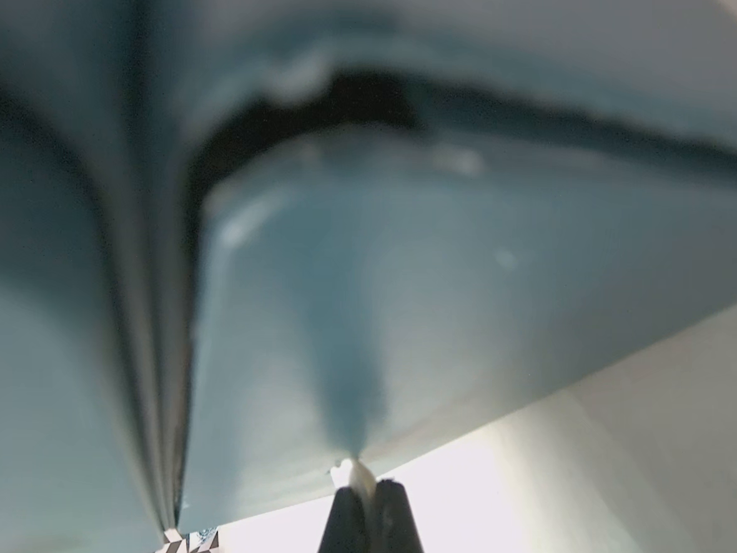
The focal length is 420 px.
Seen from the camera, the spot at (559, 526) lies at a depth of 3.8 inches.
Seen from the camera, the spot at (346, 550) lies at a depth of 2.8 inches.
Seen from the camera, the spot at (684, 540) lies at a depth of 3.0 inches.
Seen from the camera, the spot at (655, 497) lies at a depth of 3.1 inches.
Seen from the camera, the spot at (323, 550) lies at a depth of 2.9 inches.
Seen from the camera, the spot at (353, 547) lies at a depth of 2.9 inches.
